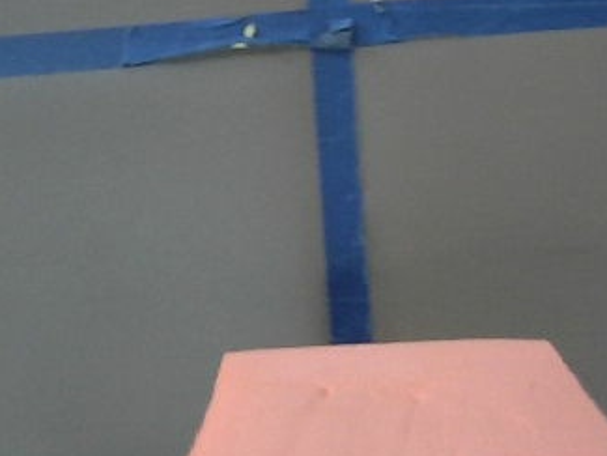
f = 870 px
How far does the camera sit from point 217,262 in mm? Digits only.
210

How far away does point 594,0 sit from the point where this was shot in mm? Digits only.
195

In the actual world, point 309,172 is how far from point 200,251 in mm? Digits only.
32

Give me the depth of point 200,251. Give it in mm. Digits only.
210

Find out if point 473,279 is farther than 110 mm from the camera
Yes.

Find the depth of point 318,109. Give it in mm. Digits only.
204

